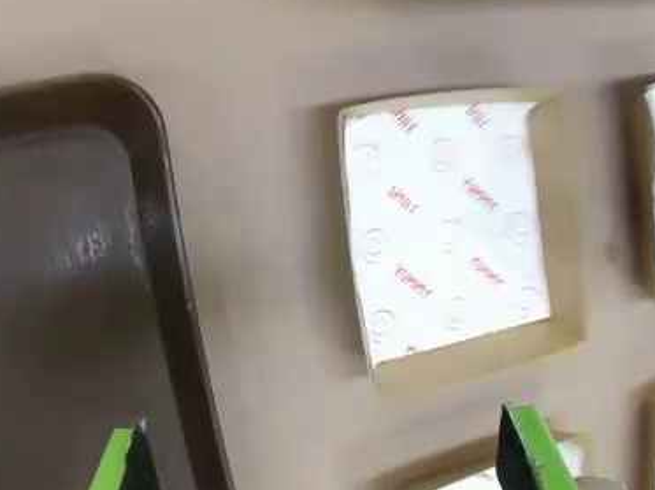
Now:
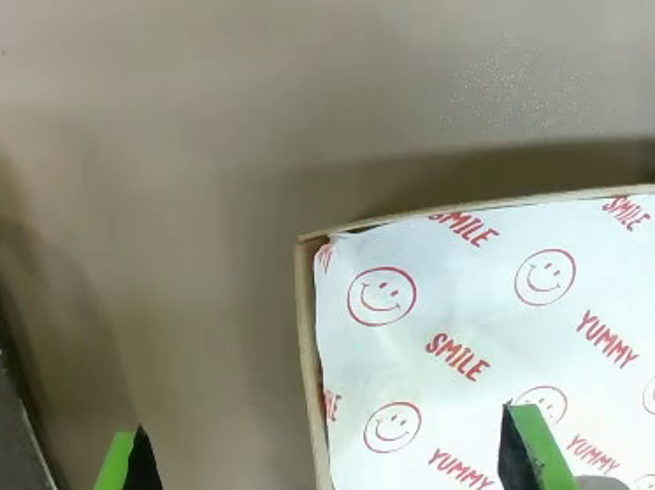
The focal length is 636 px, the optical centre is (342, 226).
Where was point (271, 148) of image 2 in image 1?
[305, 88]
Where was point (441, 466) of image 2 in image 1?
[401, 278]
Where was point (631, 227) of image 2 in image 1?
[481, 126]
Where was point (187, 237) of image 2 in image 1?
[261, 136]
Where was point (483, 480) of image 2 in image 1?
[427, 289]
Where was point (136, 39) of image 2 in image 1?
[237, 32]
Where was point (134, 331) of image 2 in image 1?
[227, 194]
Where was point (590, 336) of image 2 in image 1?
[470, 190]
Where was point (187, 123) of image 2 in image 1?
[263, 75]
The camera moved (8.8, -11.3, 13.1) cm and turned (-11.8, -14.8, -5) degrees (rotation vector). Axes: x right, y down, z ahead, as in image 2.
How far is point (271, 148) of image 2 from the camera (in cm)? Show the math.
Match in image 1: (305, 88)
Lens distortion: small
Without the rotation = (305, 88) rotated by (11.8, 14.8, 5) degrees = (494, -59)
Disparity in x = 494 − 271 = 223 px
Pixels from centre = 494 − 342 = 152 px
Depth = (focal length × move right − pixels from centre × move ahead) / disparity = (636 × 8.8 − 152 × 13.1) / 223 = (5596.8 − 1991.2) / 223 = 3605.6 / 223 = 16.2 cm
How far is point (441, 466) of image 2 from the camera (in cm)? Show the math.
Match in image 1: (401, 278)
Lens distortion: too large to triangulate
Depth by eye ≈ 19.4 cm
